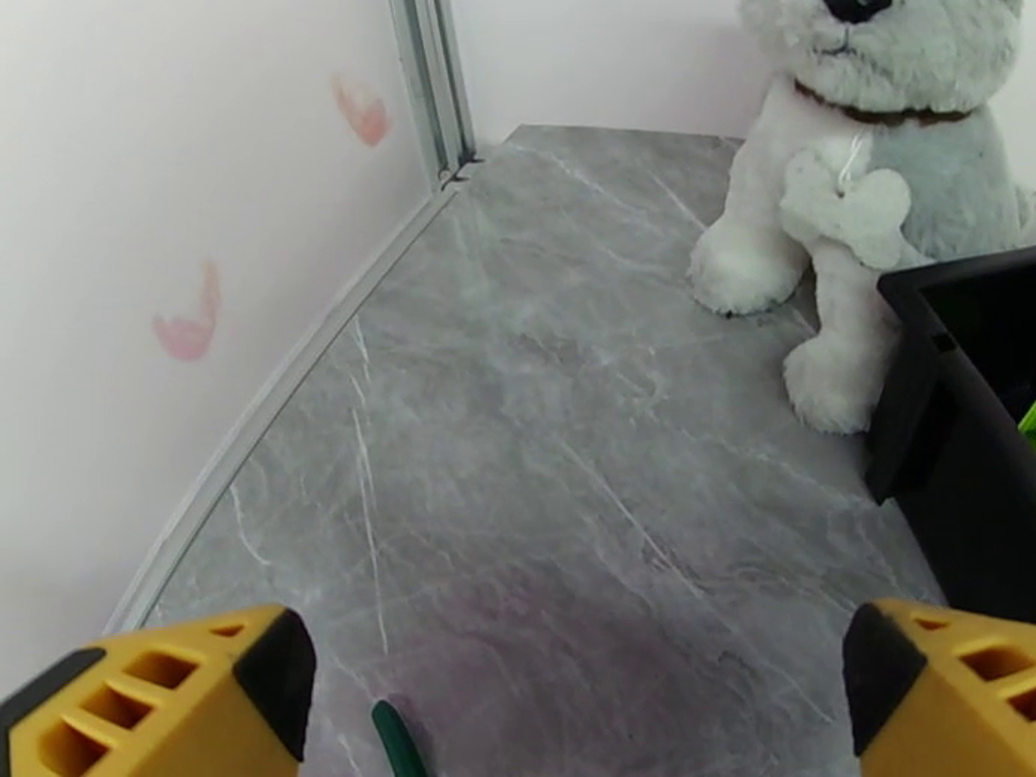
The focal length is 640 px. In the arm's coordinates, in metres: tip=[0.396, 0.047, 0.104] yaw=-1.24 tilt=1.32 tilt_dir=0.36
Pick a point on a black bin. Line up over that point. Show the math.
Black bin: pixel (1012, 330)
Going straight down, the gripper lands at: (615, 750)
Offset right in the image: about 0.164 m
Offset up in the image: about 0.118 m
Image right, in the arm's axes = (cos(yaw), sin(yaw)) = (cos(-1.24), sin(-1.24)) = (0.325, -0.946)
Image up, in the arm's axes = (-sin(yaw), cos(yaw)) = (0.946, 0.325)
Move = offset right * image right + offset up * image up = 0.164 * (0.325, -0.946) + 0.118 * (0.946, 0.325) = (0.165, -0.117) m
New position = tip + move = (0.396, 0.047) + (0.165, -0.117) = (0.561, -0.070) m
Distance to move = sqrt(0.165^2 + (-0.117)^2) = 0.202 m
Already lined up (within 0.02 m)? 0.202 >= 0.02, so no
